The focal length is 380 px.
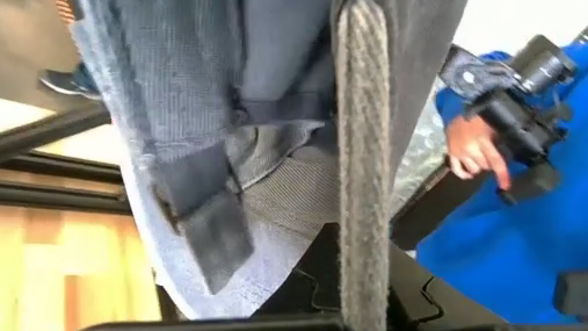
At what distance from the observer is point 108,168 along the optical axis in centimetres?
53.4

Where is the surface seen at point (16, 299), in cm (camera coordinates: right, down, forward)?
(-26.4, 12.8, 37.6)

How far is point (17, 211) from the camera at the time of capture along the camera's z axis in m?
0.439

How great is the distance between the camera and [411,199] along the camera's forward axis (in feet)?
7.175

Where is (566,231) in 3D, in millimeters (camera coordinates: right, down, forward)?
(440, 106, 561)

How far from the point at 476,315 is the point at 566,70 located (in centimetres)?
56.7

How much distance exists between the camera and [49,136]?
15.48 inches

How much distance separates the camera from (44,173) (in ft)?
1.582

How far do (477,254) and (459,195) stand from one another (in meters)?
1.423

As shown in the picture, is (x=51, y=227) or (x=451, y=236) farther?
(x=451, y=236)

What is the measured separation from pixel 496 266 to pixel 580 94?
0.318 m

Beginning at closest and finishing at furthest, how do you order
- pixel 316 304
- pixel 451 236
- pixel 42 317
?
pixel 316 304 → pixel 42 317 → pixel 451 236

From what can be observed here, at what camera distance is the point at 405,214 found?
2196 mm

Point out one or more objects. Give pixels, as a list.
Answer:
- hat (187,144)

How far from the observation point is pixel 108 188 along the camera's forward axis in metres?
0.516

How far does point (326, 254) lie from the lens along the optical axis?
0.279 feet

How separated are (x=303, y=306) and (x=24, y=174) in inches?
20.08

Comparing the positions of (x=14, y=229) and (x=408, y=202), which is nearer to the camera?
(x=14, y=229)
